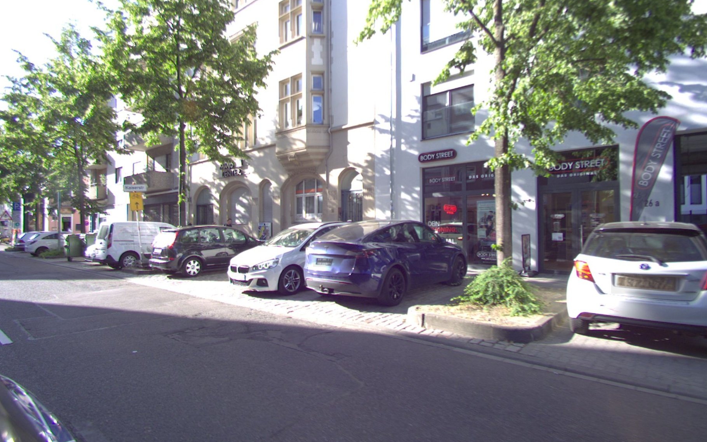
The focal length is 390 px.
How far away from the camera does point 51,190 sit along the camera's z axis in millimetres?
27879

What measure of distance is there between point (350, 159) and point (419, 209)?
3.72 m

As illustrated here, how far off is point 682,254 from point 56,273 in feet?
62.1

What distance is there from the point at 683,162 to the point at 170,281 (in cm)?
1406

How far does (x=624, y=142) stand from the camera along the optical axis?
9868 millimetres

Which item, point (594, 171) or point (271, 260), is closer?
point (271, 260)

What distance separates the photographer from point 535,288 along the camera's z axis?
633cm

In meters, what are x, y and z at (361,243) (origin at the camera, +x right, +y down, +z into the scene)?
(0.14, 0.40, 7.03)

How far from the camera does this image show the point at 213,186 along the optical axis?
22278mm

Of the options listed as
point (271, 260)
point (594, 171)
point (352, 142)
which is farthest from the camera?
point (352, 142)

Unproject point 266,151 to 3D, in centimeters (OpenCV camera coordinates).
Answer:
(-430, -336, 1907)

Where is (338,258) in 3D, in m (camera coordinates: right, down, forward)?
(-0.28, 0.66, 6.99)

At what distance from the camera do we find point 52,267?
17656 mm

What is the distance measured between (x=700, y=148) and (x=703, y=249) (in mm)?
10132

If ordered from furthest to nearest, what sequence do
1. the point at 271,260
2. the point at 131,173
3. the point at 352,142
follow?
the point at 131,173 → the point at 352,142 → the point at 271,260

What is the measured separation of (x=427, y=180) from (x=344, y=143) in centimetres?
399

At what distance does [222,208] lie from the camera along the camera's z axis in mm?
21956

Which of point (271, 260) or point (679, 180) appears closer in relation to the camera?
point (271, 260)

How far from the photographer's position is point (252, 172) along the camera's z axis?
19866 mm

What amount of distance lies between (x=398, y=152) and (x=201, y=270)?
7.84m

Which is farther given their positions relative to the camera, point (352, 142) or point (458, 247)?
point (352, 142)

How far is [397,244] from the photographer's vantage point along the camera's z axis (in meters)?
7.63

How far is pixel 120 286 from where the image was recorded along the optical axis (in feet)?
35.3
